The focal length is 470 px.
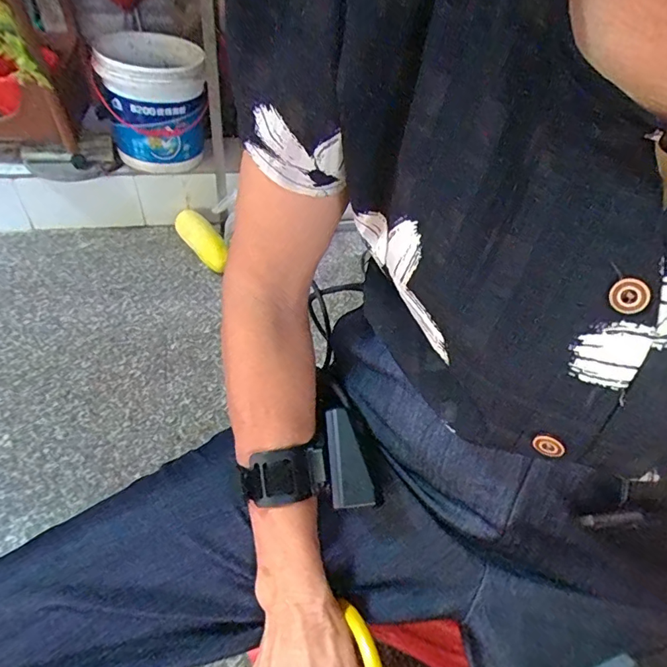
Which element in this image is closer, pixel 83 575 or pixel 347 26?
pixel 347 26

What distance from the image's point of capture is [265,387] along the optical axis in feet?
1.080

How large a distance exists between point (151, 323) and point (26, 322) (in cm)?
24.9

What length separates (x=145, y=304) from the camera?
1.081 m

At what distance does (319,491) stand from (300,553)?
0.042 metres

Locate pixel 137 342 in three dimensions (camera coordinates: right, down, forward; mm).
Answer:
(-423, 19, 1020)

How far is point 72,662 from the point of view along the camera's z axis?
0.305 metres

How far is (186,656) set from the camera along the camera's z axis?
0.323 m

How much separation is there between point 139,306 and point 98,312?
0.086 m

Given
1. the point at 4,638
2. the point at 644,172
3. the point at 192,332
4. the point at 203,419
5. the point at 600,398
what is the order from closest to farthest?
the point at 644,172
the point at 600,398
the point at 4,638
the point at 203,419
the point at 192,332

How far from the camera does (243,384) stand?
1.080 feet

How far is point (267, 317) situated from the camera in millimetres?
335

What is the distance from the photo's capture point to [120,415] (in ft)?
3.000

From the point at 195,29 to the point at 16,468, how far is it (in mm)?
1095

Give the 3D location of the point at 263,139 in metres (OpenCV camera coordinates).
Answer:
(-0.037, -0.102, 0.248)

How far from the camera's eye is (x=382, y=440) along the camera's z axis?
0.356 meters

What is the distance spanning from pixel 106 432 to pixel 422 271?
836 millimetres

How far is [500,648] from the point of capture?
0.328 m

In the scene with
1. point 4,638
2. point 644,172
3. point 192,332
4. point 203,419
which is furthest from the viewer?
point 192,332

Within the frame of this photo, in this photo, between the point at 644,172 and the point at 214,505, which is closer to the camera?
the point at 644,172

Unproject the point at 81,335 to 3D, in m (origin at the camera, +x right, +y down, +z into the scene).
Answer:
(-0.537, 0.005, 1.009)

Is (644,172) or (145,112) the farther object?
(145,112)

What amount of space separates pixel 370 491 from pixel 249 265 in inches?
6.85
